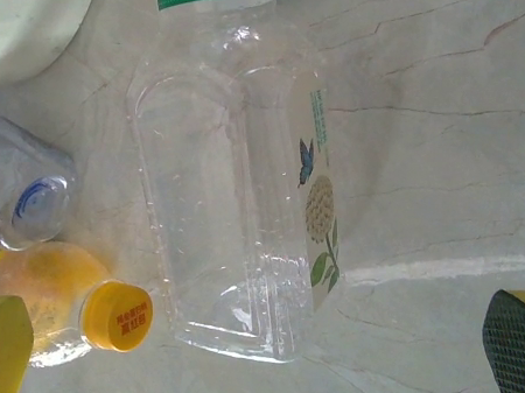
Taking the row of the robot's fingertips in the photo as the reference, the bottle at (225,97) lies above it.
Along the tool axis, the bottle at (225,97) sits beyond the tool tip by 2.2 in.
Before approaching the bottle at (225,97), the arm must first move 0.3 in to the left and 1.1 in up.
